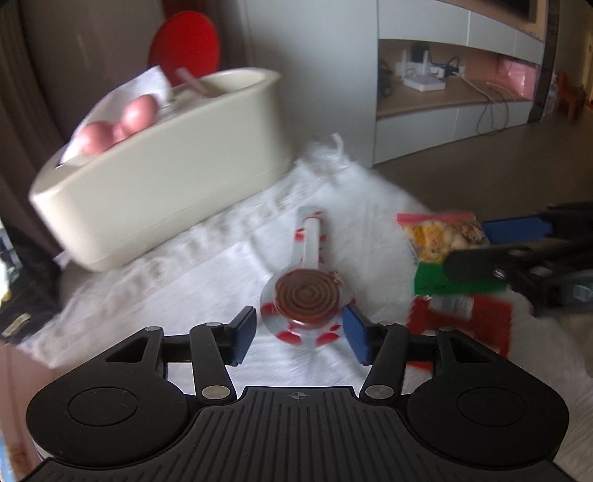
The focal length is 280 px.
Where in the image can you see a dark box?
[19, 293]

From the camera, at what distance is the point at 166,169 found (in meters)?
0.180

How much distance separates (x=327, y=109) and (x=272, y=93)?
0.737 metres

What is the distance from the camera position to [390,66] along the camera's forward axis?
3.665 feet

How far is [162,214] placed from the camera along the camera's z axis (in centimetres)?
20.1

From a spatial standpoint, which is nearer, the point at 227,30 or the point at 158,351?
the point at 158,351

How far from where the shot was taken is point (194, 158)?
188 mm

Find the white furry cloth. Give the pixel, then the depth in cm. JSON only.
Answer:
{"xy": [193, 282], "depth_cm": 19.2}

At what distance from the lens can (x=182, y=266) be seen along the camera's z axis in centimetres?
20.3

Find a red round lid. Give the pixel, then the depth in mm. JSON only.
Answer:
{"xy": [185, 41], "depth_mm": 359}

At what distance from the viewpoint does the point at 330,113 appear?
2.829 feet

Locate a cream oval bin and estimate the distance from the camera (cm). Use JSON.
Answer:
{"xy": [163, 178], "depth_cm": 18.3}

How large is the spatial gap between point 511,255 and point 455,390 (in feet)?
0.270

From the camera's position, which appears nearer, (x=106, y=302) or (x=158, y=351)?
(x=158, y=351)

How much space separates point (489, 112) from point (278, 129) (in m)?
1.625

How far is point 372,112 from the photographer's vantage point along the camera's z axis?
92.1 centimetres

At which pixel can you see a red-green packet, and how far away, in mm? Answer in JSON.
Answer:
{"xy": [433, 272], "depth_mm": 161}

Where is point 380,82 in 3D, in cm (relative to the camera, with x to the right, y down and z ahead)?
(36.1, -70.0, 101.8)

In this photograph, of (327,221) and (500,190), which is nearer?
(327,221)

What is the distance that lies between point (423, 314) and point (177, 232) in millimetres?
198

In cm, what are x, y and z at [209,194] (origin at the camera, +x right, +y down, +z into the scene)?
(-7.1, -4.1, 21.7)

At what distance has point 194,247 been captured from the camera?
0.702 ft
